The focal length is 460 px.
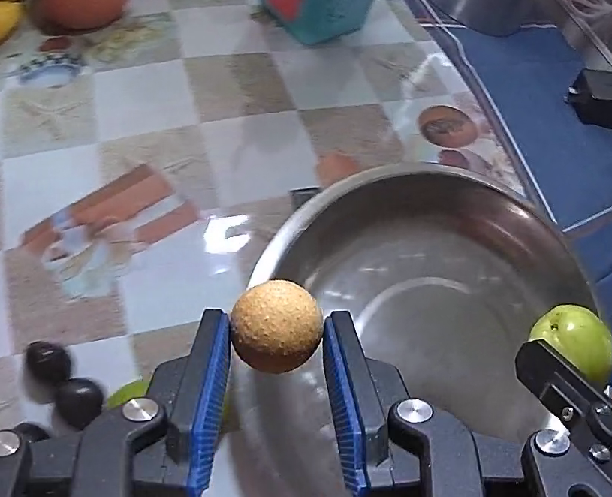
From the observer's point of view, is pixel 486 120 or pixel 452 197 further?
pixel 486 120

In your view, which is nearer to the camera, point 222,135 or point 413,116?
point 222,135

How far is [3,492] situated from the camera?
0.05 m

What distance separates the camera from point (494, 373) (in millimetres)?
261

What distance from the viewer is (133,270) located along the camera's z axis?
239mm

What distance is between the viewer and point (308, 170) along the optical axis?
0.939 feet

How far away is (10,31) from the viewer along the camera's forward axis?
0.931 feet

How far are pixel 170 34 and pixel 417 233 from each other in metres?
0.23

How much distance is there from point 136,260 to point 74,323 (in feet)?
0.16

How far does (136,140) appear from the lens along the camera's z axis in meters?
0.27

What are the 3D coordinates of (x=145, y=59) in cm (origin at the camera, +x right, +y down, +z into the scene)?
(-11.4, -13.4, 29.5)

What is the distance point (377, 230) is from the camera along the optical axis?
0.899ft

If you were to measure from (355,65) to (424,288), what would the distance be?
180mm

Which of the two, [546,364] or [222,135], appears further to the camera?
[222,135]

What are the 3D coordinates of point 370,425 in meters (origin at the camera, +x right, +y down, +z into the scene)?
(0.012, 0.031, 0.077)

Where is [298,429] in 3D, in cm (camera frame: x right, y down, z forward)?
(-0.3, 9.3, 22.4)

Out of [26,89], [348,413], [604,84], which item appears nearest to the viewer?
[348,413]

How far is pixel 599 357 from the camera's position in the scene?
15.9 cm

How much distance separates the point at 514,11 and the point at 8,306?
489mm

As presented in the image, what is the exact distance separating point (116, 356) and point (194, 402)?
0.531 feet

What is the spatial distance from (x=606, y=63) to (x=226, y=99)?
1.538 feet

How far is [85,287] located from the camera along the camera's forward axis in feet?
0.75

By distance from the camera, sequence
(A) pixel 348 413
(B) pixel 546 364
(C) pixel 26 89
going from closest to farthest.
(A) pixel 348 413 < (B) pixel 546 364 < (C) pixel 26 89
